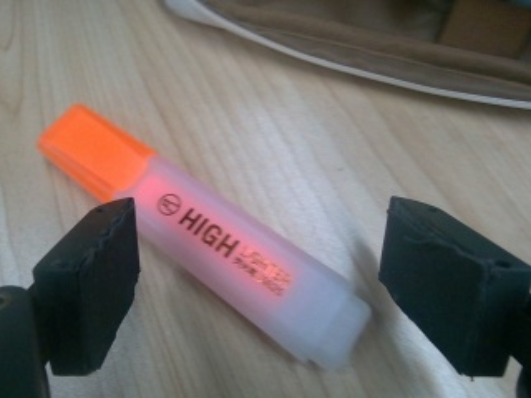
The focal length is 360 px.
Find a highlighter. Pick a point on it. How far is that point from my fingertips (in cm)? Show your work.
Where the fingertips would meet: at (258, 219), depth ~ 11.2 cm
Highlighter: at (281, 287), depth ~ 9.9 cm
Forward = object depth - fingertip depth = 9.9 - 11.2 = -1.3 cm
Right of the fingertips ~ 0.5 cm
Down from the fingertips ~ 1.8 cm
Straight-line distance = sqrt(forward**2 + right**2 + down**2) = sqrt((-1.3)**2 + 0.5**2 + 1.8**2) = 2.3 cm
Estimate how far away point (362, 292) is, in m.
0.110
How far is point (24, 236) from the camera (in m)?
0.127
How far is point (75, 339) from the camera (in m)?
0.065
